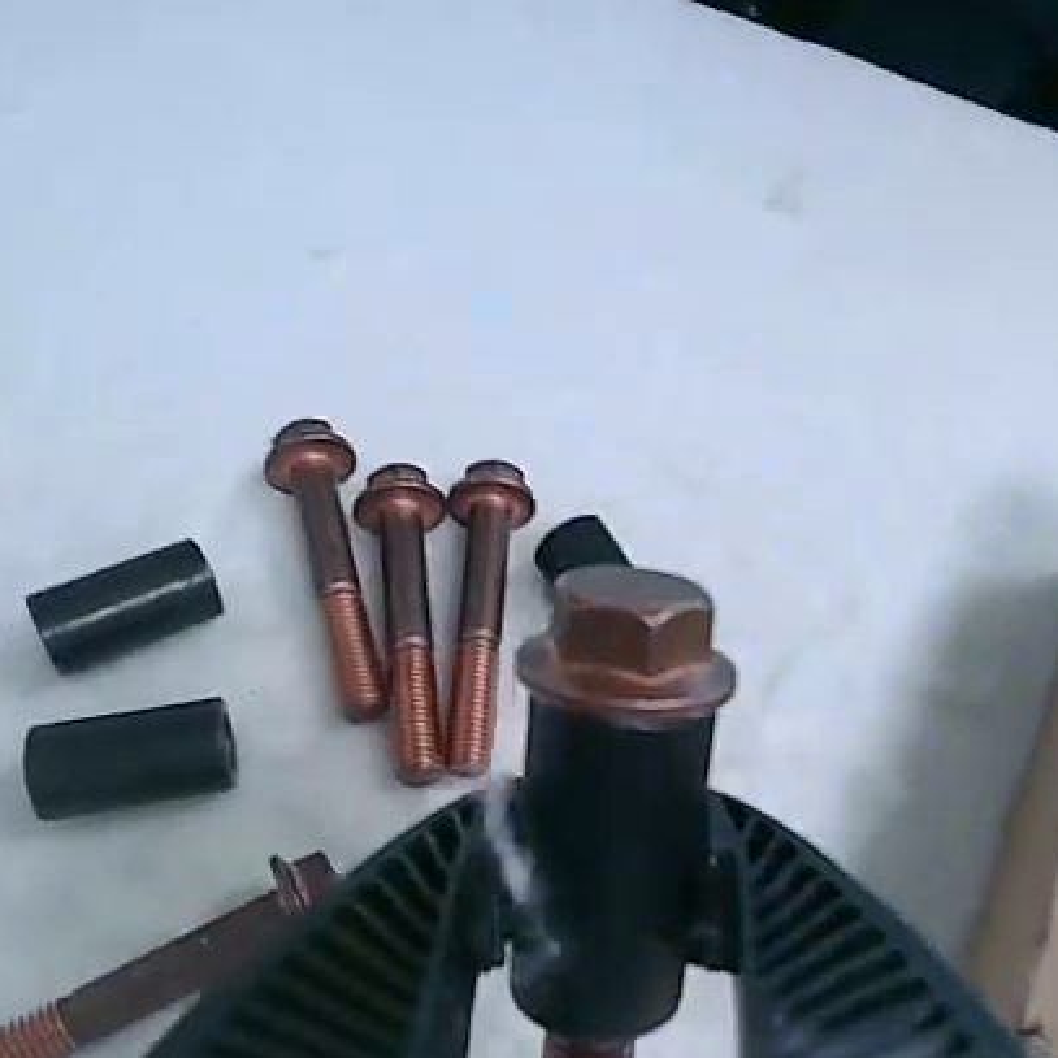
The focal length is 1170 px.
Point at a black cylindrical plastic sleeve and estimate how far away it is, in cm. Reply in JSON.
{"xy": [165, 752], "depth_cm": 22.0}
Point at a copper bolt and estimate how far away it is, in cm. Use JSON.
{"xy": [9, 1054], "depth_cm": 19.3}
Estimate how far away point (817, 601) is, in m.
0.284
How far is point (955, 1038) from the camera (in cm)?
9.1
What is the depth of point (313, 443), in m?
0.276
